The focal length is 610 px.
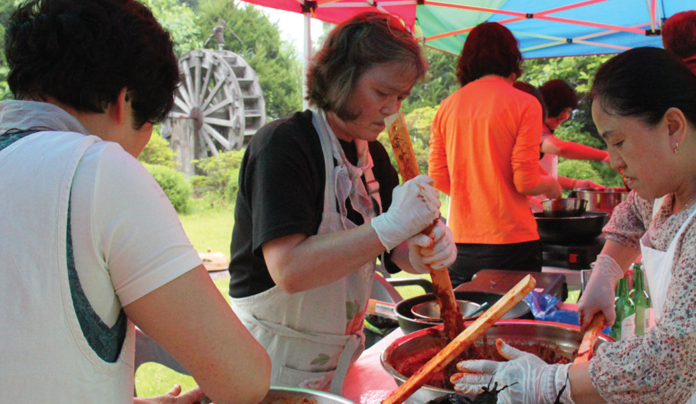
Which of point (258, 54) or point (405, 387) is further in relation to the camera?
point (258, 54)

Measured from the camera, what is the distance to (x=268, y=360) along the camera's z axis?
1.13m

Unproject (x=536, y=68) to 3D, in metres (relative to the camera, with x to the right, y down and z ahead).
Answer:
(4.84, -3.44, 15.50)

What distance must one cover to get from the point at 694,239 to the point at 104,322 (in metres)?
1.18

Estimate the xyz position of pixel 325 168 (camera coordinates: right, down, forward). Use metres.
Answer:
(-0.07, -0.11, 2.02)

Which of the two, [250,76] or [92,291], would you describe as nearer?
[92,291]

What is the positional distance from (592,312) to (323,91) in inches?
45.4

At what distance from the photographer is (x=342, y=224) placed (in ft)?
6.76

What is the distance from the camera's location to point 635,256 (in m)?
2.20

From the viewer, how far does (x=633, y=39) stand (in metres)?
7.30

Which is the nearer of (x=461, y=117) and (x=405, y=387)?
(x=405, y=387)

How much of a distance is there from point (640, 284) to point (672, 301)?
2.78 feet

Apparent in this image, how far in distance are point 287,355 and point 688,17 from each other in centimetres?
301

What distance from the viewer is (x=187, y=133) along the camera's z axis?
14397mm

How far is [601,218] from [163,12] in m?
13.9

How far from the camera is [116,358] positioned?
1.01 meters

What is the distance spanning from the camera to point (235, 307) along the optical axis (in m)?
2.18

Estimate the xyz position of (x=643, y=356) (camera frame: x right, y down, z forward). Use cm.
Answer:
(64, 33, 126)

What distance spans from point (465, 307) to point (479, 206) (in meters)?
1.48

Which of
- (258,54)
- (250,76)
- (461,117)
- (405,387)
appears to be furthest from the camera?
(258,54)

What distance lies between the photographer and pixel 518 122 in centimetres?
346

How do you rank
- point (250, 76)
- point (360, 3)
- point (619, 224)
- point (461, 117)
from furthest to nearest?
point (250, 76)
point (360, 3)
point (461, 117)
point (619, 224)

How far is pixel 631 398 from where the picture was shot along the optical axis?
4.19 feet
